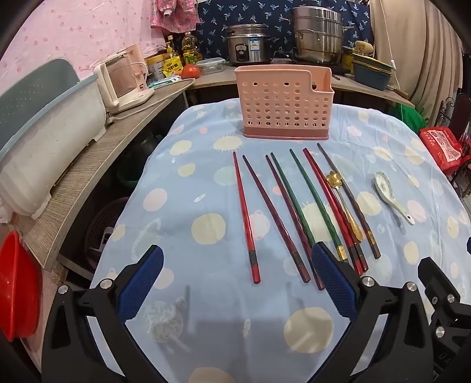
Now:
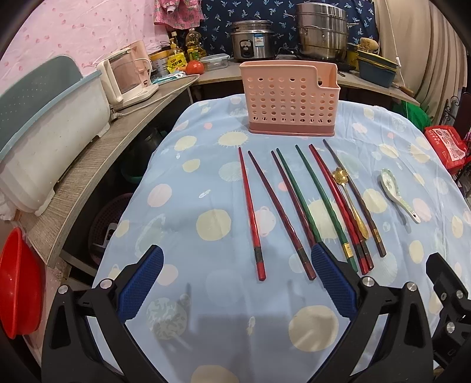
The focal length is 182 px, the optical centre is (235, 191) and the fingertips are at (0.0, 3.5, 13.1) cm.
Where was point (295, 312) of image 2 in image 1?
[290, 314]
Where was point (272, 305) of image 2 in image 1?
[268, 307]
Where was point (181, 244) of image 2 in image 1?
[177, 247]
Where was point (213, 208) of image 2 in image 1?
[208, 212]
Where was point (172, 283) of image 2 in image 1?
[168, 287]
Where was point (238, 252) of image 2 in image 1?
[233, 256]
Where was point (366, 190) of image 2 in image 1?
[360, 193]
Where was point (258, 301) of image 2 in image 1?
[254, 303]
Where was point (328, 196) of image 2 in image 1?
[322, 199]
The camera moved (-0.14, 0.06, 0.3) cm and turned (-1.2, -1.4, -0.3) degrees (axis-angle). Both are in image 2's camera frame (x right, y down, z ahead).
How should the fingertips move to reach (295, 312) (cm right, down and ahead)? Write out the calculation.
Same point in image 1: (290, 314)
Lens distortion: too large to triangulate
Depth ≈ 14.9 cm
Right of the camera ≈ 6.1 cm
Down from the camera ≈ 12.4 cm
Offset = (right, down, depth) - fingertips = (6.1, 12.4, 14.9) - (0.0, 3.5, 13.1) = (6.1, 8.9, 1.8) cm
Between the fingers? no
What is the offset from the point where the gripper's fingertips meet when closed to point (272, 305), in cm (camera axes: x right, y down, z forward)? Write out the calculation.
Same point in image 1: (268, 307)
Lens distortion: too large to triangulate
Depth ≈ 15.8 cm
Right of the camera ≈ 3.8 cm
Down from the camera ≈ 11.7 cm
Offset = (right, down, depth) - fingertips = (3.8, 11.7, 15.8) - (0.0, 3.5, 13.1) = (3.8, 8.2, 2.7) cm
Between the fingers? no
